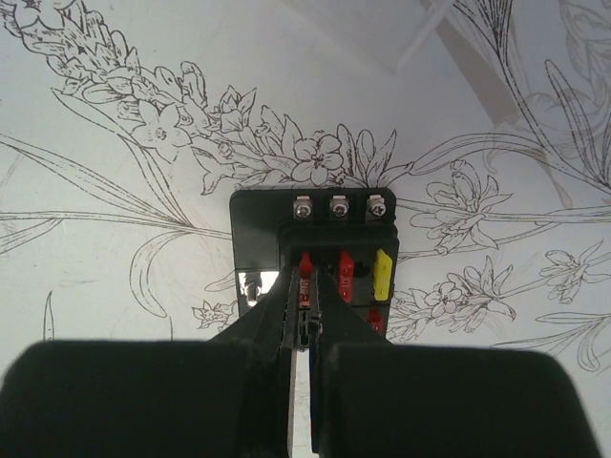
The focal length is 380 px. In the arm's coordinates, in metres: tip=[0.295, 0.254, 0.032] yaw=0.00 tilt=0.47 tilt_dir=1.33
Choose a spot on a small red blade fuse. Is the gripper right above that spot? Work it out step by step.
Small red blade fuse: pixel (347, 264)
Where the gripper would land: (290, 248)
Offset right in the picture: about 0.021 m
Offset up in the picture: about 0.003 m
Picture right, in the arm's axes = (cos(yaw), sin(yaw)) = (cos(0.00), sin(0.00)) = (1.000, 0.000)
Picture up, in the arm's axes = (-sin(yaw), cos(yaw)) = (0.000, 1.000)
Move = offset right * picture right + offset up * picture up = 0.021 * (1.000, 0.000) + 0.003 * (0.000, 1.000) = (0.021, 0.003) m
New position = tip + move = (0.295, 0.254) + (0.021, 0.003) = (0.316, 0.257) m
Length of the move = sqrt(0.021^2 + 0.003^2) = 0.021 m
Lined up (within 0.02 m)? 0.021 >= 0.02, so no
